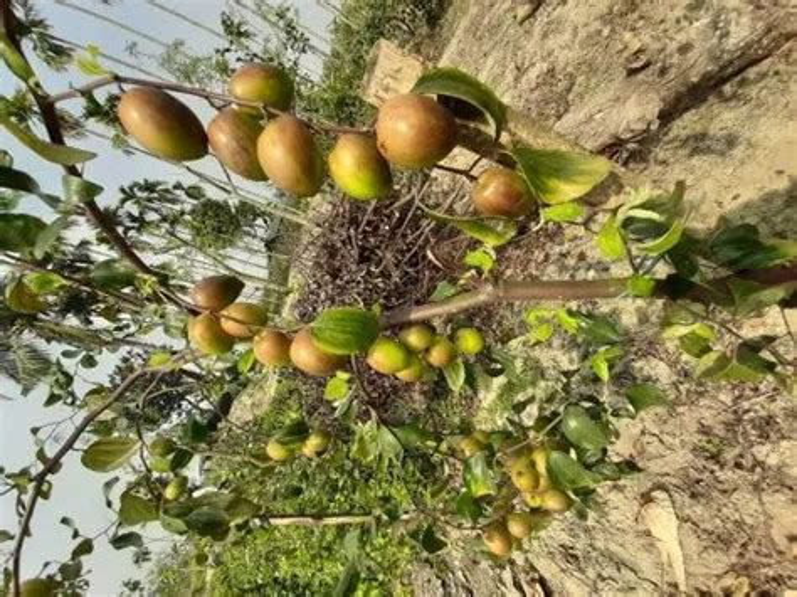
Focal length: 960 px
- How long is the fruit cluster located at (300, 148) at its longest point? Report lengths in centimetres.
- 14.5 centimetres
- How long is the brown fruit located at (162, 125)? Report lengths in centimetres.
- 3.5 centimetres
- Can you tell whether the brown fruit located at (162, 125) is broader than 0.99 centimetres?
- Yes
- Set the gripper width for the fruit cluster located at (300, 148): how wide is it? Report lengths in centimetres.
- 4.2 centimetres
